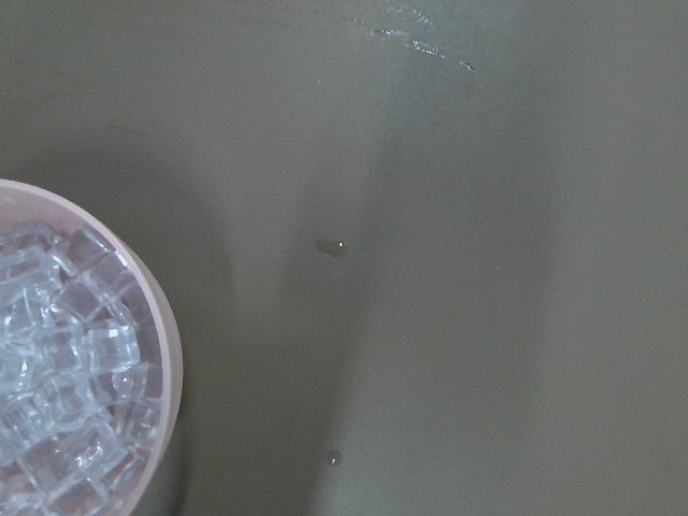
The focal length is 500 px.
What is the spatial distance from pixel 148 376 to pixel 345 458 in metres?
0.13

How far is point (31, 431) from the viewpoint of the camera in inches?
10.26

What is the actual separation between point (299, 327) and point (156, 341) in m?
0.09

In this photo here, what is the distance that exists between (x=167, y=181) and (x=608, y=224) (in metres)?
0.30

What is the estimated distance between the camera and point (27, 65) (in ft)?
1.15

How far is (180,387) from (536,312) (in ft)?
0.73

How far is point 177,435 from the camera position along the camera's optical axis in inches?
12.63

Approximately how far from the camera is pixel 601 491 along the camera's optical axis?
30.9 cm

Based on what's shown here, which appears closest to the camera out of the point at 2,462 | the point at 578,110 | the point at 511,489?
the point at 2,462

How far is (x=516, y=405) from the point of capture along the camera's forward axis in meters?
0.32

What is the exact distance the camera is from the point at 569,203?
0.33 m

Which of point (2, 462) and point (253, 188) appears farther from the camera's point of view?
point (253, 188)

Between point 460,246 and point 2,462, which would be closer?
point 2,462

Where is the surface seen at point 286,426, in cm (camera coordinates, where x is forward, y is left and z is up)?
(31.9, 3.8, -10.9)

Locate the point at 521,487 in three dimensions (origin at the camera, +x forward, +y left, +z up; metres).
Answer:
(0.310, -0.110, -0.145)

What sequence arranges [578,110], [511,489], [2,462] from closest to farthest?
[2,462]
[511,489]
[578,110]

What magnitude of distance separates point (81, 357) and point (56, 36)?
23.7cm

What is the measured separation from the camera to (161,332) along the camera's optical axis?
234 millimetres

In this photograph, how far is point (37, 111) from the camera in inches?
13.67

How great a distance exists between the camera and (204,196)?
0.34 meters

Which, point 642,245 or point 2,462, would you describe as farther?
point 642,245

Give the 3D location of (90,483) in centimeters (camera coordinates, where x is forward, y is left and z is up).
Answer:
(26.4, 13.6, -12.1)

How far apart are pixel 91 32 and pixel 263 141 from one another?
149mm
